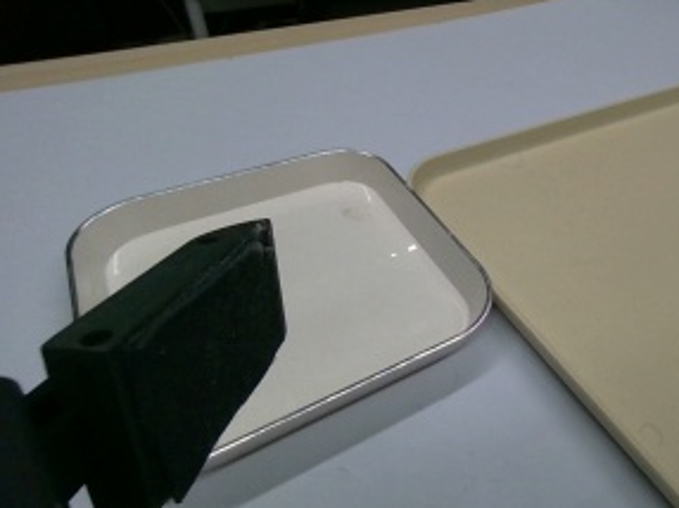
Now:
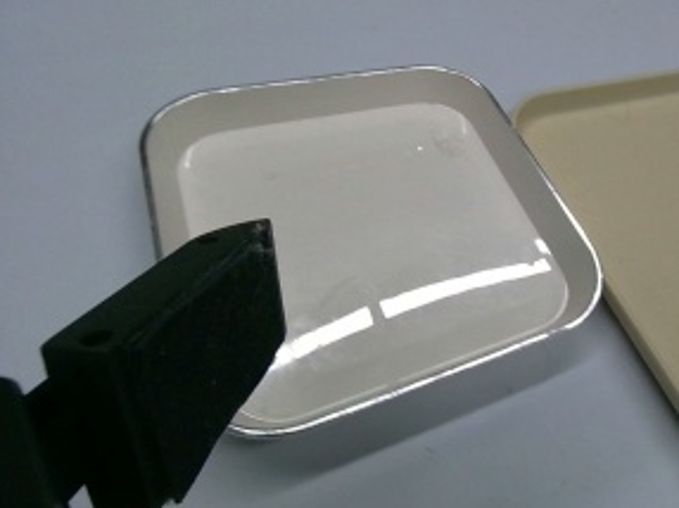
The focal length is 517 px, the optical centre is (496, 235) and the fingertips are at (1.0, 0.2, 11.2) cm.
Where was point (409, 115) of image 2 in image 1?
[318, 194]
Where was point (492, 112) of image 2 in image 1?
[389, 178]
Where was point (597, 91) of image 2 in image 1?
[486, 147]
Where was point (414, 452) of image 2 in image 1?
[328, 473]
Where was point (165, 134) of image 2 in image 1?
[91, 240]
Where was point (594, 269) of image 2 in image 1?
[485, 285]
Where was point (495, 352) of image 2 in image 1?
[402, 363]
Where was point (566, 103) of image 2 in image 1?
[459, 161]
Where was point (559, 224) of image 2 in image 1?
[453, 255]
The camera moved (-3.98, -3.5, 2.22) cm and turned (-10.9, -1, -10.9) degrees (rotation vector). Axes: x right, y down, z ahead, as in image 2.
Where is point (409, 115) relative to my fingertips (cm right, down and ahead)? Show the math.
Match in image 1: (318, 194)
Lens distortion: small
With the camera's turn undone = (318, 194) rotated by (10.9, 1, 10.9) degrees = (342, 60)
Disparity in x = 342 − 409 = -67 px
Pixels from centre = 342 − 496 = -154 px
Depth = (focal length × move right − pixels from centre × move ahead) ÷ disparity = (517 × (-3.98) − (-154) × 2.22) ÷ (-67) = (-2057.66 − (-341.88)) ÷ (-67) = -1715.78 ÷ (-67) = 25.6 cm
Right of the camera = (x − centre x) × depth ÷ focal length = (409 − 496) × 25.6 ÷ 517 = -4.3 cm
Down from the camera = (y − centre y) × depth ÷ focal length = (115 − 235) × 25.6 ÷ 517 = -5.9 cm
From the fingertips = (right, down, depth) − fingertips = (-4.3, -5.9, 25.6) − (1.0, 0.2, 11.2) = (-5.3, -6.1, 14.4) cm
Is that point where the fingertips would close? no
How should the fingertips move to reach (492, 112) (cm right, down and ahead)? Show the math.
Match in image 1: (389, 178)
Lens distortion: small
With the camera's turn undone = (389, 178) rotated by (10.9, 1, 10.9) degrees = (417, 56)
Disparity in x = 417 − 492 = -75 px
Pixels from centre = 417 − 496 = -79 px
Depth = (focal length × move right − pixels from centre × move ahead) ÷ disparity = (517 × (-3.98) − (-79) × 2.22) ÷ (-75) = (-2057.66 − (-175.38)) ÷ (-75) = -1882.28 ÷ (-75) = 25.1 cm
Right of the camera = (x − centre x) × depth ÷ focal length = (492 − 496) × 25.1 ÷ 517 = -0.2 cm
Down from the camera = (y − centre y) × depth ÷ focal length = (112 − 235) × 25.1 ÷ 517 = -6.0 cm
From the fingertips = (right, down, depth) − fingertips = (-0.2, -6.0, 25.1) − (1.0, 0.2, 11.2) = (-1.2, -6.2, 13.9) cm
Is that point where the fingertips would close? no
